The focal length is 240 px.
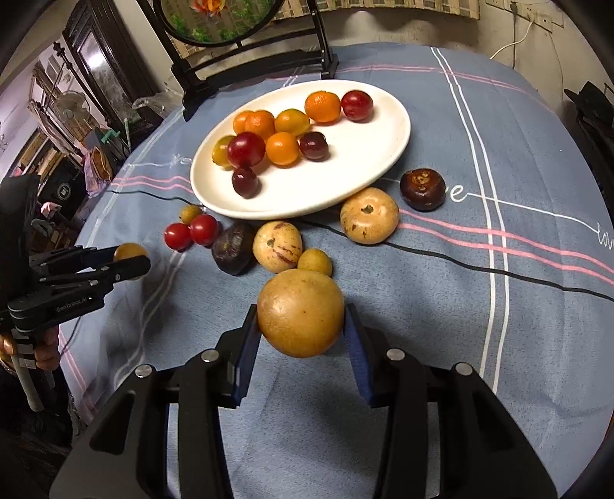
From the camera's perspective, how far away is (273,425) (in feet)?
0.43

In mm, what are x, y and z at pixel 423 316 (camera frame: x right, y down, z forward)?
(82, 45, 143)

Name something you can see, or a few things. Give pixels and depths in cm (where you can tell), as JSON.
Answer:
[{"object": "blue tablecloth", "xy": [479, 326], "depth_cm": 12.6}, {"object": "crumpled clear plastic bag", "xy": [153, 105]}, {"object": "white cable", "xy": [514, 42]}, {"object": "black wooden stand", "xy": [245, 73], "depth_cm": 40.0}]

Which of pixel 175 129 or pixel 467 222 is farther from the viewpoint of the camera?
pixel 175 129

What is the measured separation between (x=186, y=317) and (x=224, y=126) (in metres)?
0.26

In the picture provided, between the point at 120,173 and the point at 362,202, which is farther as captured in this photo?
the point at 120,173

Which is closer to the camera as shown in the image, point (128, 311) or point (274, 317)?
point (274, 317)

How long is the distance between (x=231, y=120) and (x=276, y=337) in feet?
1.04

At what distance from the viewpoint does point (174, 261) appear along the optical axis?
23.6cm

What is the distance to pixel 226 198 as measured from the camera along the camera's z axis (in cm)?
23.7

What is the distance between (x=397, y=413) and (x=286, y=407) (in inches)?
4.56

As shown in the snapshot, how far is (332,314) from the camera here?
0.11 m

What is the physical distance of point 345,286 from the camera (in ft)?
0.56

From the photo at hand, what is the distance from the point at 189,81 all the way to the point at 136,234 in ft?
1.36

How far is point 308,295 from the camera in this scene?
105mm

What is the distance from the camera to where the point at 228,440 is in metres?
0.13

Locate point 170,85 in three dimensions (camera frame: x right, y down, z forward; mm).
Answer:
(-902, -1117, 1114)

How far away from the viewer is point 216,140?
0.937 feet
